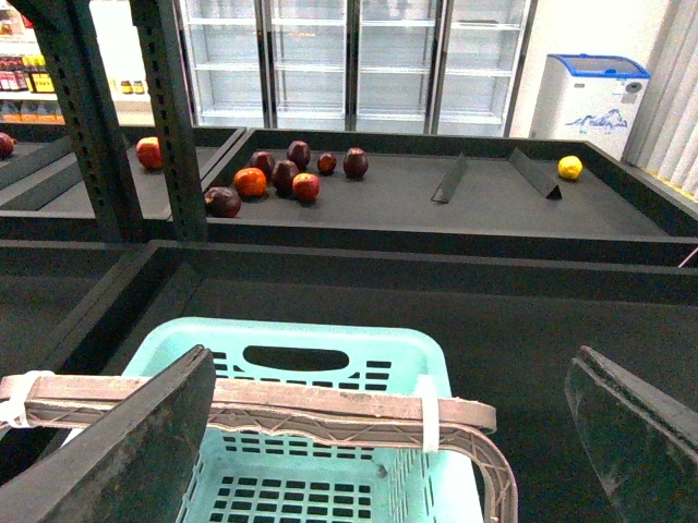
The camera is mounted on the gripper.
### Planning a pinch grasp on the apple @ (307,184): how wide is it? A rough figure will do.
7 cm

